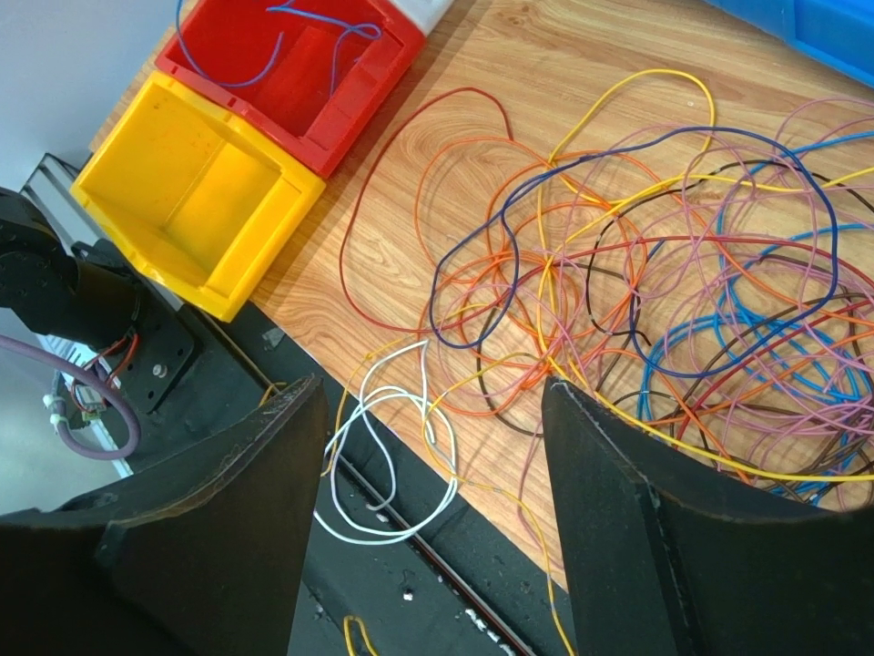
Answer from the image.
To centre the yellow bin at x=192, y=189 by extending the frame, which side should I extend, left or right?
Left.

From the viewpoint of someone looking out from the camera, is the yellow bin at x=192, y=189 on their left or right?
Left.

